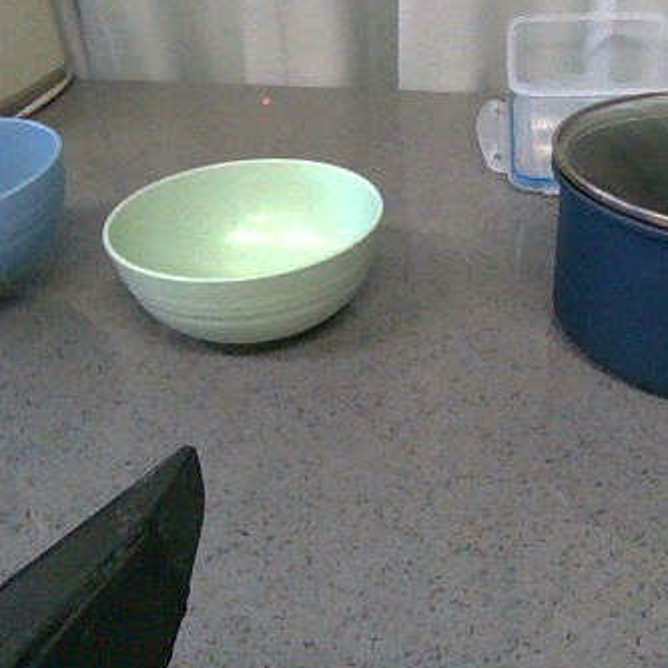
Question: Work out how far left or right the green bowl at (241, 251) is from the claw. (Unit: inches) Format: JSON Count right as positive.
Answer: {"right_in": -4.9}

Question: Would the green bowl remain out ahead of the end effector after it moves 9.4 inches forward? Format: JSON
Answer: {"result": true}

